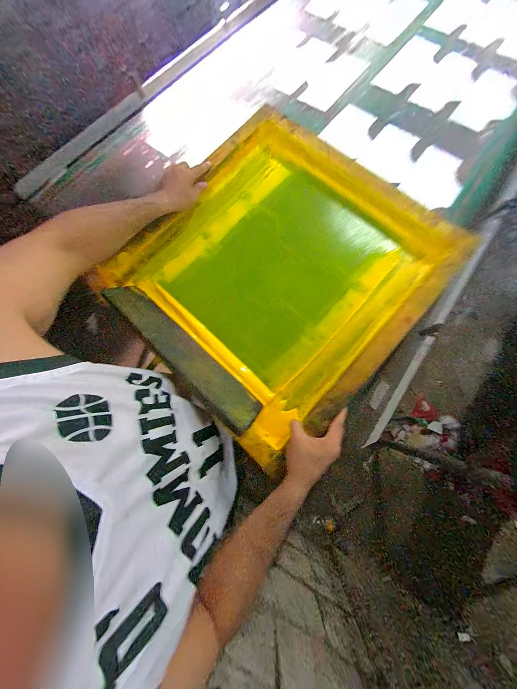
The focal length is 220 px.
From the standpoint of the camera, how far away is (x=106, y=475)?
19.7 cm

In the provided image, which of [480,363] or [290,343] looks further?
[480,363]

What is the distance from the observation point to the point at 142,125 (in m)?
0.82

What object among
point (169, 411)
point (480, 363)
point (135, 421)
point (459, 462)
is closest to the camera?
point (135, 421)

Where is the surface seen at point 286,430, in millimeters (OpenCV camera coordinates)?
(57, 178, 452)

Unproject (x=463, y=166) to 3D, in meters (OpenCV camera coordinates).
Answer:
(0.713, -0.619, 0.759)

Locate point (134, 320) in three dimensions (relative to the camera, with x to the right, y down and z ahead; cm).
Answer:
(-24.8, -4.8, 43.8)

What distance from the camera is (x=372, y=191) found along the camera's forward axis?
543mm

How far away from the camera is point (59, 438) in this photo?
0.18 meters

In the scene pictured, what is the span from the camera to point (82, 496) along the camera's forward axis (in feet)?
0.57

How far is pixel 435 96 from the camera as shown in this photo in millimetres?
874

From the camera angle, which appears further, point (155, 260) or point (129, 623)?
point (155, 260)

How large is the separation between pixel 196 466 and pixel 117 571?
16.5cm

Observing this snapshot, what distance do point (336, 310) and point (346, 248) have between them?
0.17m

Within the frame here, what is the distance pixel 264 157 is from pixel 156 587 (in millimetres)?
845

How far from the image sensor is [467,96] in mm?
877

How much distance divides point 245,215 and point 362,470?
33.59 inches

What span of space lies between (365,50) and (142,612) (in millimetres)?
1796

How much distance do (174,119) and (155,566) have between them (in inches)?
59.00

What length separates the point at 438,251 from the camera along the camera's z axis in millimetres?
506

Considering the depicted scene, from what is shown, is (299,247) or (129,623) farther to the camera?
(299,247)

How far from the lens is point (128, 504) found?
202mm

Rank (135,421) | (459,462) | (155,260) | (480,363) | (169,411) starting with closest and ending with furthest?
(135,421)
(169,411)
(155,260)
(459,462)
(480,363)
